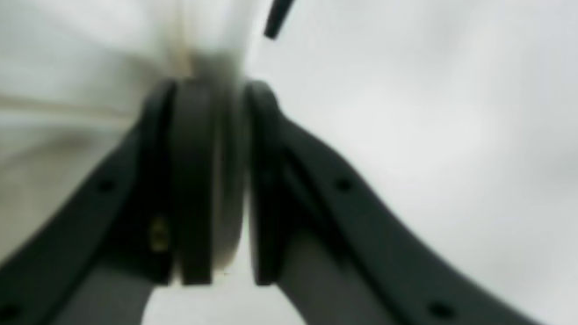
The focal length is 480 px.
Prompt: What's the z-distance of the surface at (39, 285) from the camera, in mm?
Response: 60

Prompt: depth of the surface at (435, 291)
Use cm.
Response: 6.5

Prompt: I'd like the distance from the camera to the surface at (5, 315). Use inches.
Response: 2.2

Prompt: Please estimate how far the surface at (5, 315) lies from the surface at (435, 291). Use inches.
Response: 2.1

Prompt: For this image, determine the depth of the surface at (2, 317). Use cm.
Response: 5.5

